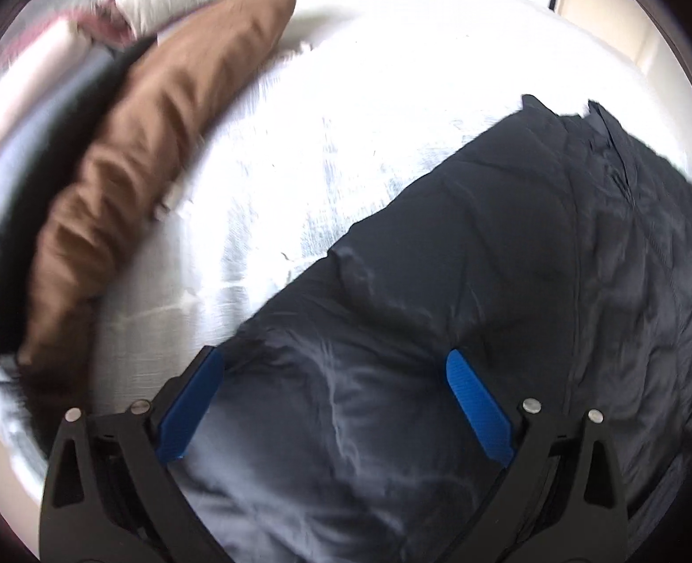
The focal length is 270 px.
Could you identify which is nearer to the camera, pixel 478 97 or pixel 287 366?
pixel 287 366

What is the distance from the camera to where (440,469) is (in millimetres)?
90

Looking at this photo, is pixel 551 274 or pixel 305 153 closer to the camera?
pixel 551 274

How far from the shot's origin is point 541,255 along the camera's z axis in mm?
115

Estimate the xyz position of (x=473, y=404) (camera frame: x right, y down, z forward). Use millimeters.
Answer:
(45, 43, 81)

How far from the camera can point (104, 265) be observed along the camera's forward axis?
0.124m

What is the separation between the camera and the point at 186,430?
6.8 centimetres

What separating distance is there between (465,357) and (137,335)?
185mm

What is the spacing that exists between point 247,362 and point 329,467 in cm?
6.1

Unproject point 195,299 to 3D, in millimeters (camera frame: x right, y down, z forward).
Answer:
(-85, 11, 139)

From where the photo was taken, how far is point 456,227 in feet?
0.408

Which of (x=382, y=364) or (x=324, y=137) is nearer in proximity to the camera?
(x=382, y=364)

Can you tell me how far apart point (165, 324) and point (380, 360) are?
125 mm

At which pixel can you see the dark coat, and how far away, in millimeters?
[499, 282], 113 millimeters

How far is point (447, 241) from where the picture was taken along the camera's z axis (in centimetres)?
12.2

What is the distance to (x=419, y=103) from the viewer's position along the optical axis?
182 millimetres

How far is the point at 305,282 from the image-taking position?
12.6cm
